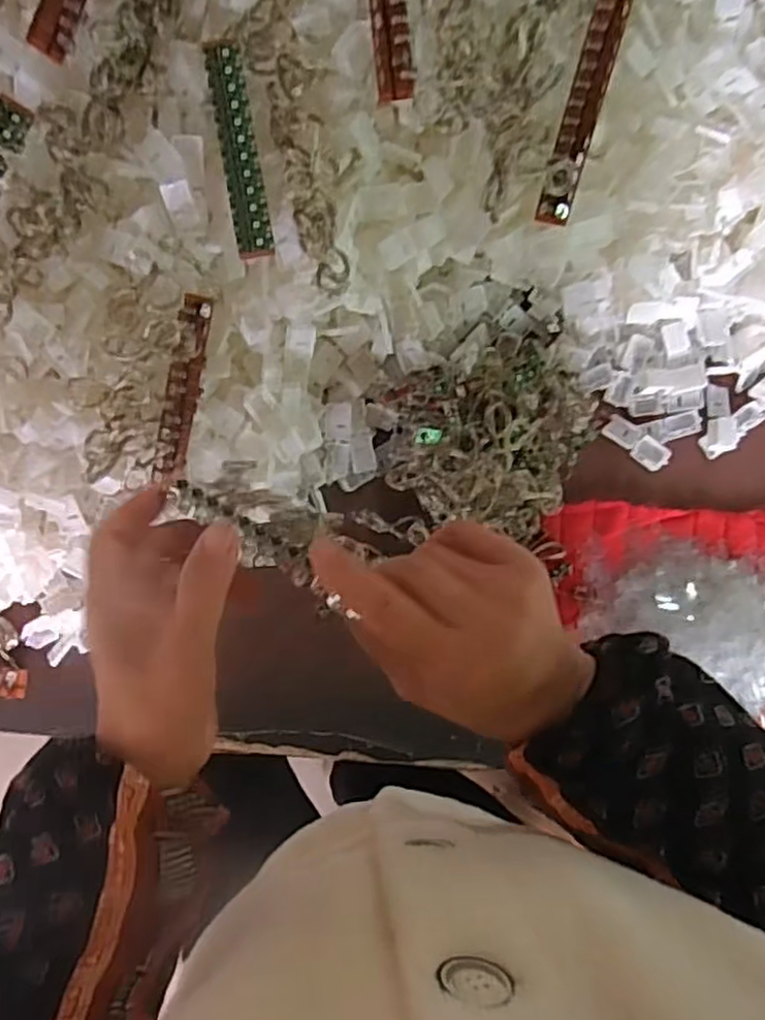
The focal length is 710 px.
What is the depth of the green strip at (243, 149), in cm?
41.5
